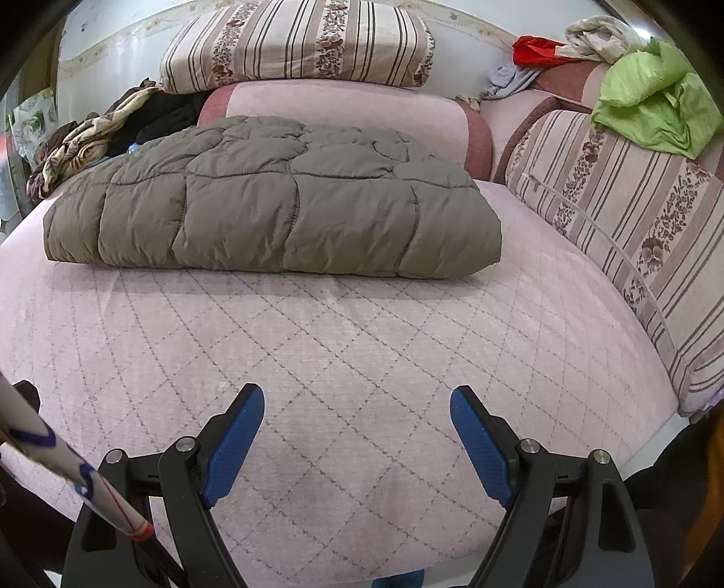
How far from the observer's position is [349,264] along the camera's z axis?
235 mm

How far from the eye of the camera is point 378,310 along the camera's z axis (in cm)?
23.7

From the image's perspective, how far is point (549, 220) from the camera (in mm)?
531

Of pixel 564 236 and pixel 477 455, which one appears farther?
pixel 564 236

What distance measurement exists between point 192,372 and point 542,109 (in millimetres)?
958

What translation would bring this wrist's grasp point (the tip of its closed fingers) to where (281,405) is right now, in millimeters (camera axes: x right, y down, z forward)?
(-48, 20, 30)

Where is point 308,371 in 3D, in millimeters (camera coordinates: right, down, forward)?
(-33, 39, 181)

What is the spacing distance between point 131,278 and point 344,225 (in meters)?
0.23

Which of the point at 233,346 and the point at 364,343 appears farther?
the point at 364,343

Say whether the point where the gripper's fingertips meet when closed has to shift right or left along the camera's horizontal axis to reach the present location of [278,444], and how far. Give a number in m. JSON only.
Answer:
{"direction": "left", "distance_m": 0.046}

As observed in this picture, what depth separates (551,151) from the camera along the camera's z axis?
487mm

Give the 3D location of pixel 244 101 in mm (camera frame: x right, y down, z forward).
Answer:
(-284, -528, 505)

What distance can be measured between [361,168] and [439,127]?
55.1cm

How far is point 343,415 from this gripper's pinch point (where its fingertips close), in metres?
0.04

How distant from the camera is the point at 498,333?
234 mm

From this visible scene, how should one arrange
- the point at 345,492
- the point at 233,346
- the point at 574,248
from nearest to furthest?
1. the point at 345,492
2. the point at 233,346
3. the point at 574,248

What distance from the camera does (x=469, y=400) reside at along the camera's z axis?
0.10m

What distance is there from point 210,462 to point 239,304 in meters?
0.17

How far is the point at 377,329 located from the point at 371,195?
10.8 cm

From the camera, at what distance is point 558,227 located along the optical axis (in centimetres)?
50.6

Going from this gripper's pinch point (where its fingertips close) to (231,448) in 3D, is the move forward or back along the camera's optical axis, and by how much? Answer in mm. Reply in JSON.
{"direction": "back", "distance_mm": 54}

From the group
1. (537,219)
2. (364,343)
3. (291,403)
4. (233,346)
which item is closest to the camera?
(291,403)

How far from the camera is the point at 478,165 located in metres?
0.65

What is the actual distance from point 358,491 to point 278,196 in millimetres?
209

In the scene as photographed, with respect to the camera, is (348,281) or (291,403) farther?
(348,281)

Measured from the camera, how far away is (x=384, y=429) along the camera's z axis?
6.30 inches

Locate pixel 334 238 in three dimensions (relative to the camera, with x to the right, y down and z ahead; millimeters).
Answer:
(-18, -58, 213)
